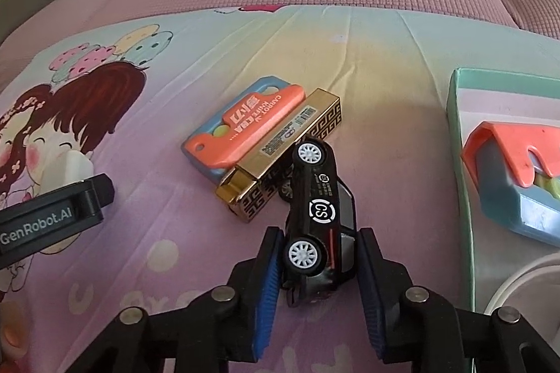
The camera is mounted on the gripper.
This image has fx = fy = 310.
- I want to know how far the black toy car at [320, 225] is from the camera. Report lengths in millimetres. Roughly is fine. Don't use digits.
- One hundred eight millimetres.
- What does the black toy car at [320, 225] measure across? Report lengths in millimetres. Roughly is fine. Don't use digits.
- Twenty-seven millimetres.
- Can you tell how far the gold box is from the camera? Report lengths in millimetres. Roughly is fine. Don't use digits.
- One hundred thirty-six millimetres.
